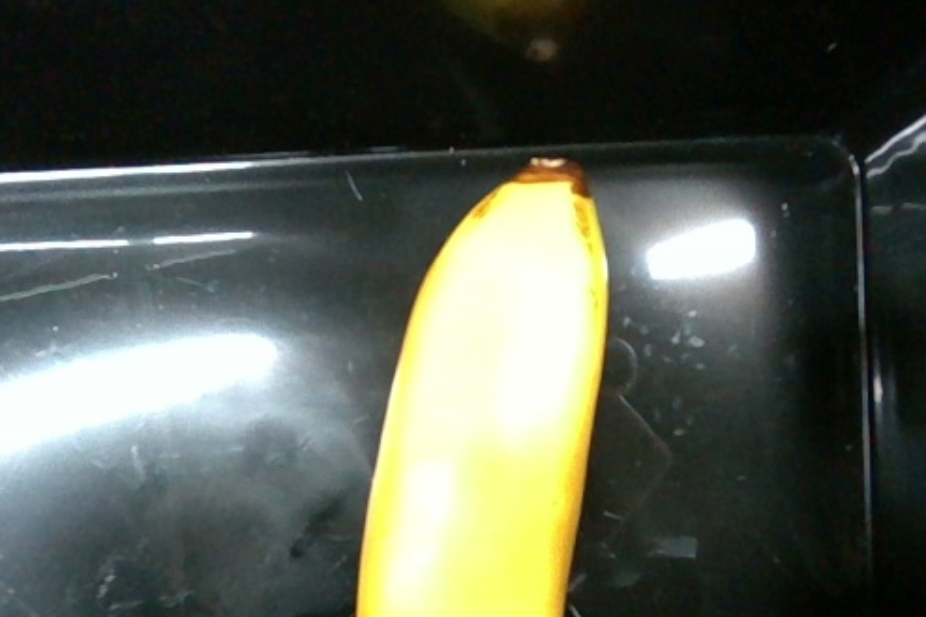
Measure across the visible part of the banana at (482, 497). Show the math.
Actual size ≈ 3.5 cm
Edge pixels: (372, 488), (579, 506)
Size in the image = √((579 − 372)² + (506 − 488)²) = 208 px
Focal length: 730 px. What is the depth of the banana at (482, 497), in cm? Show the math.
Distance from the camera = focal length × actual size ÷ size in the image = 730 × 3.5 ÷ 208 = 12.3 cm
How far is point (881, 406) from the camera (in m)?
0.148
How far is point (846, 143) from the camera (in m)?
0.149
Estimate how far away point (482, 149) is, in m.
0.153
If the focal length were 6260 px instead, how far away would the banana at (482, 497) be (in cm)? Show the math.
Distance from the camera = focal length × actual size ÷ size in the image = 6260 × 3.5 ÷ 208 = 105.3 cm
